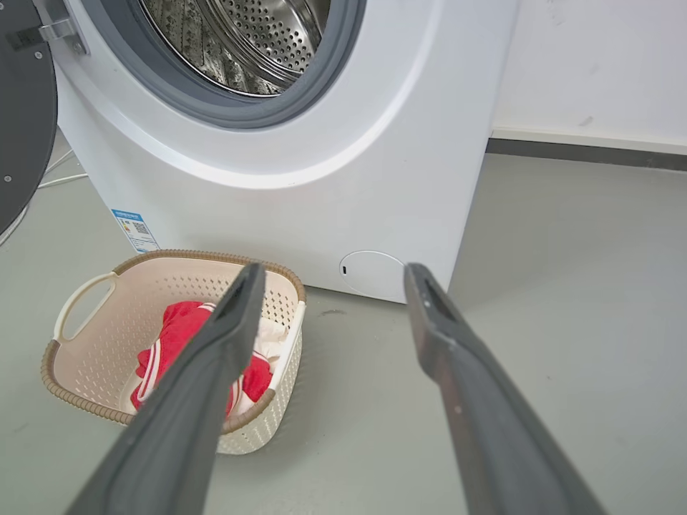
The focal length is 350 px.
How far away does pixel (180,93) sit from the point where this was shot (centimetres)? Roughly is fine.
44 centimetres.

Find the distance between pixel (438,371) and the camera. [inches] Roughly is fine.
4 inches.

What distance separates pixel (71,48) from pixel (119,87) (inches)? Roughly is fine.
3 inches.

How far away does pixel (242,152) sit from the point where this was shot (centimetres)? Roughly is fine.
47 centimetres.

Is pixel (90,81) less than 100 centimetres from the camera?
Yes.

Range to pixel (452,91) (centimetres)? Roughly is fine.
34 centimetres.

